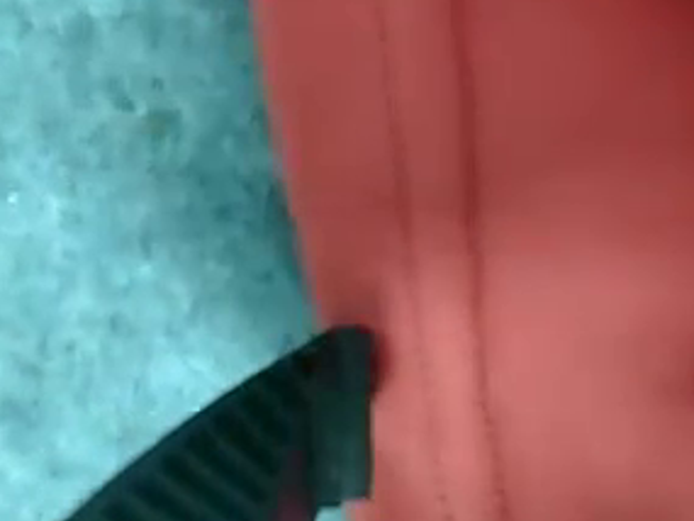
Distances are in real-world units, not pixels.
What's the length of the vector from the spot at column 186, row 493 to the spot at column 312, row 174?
32mm

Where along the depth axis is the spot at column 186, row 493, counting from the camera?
102mm

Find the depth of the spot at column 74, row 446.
127mm

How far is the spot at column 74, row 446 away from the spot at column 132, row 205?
32mm

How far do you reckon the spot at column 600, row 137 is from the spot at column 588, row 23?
12mm

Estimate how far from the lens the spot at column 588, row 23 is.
102mm

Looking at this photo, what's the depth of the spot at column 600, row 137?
108mm

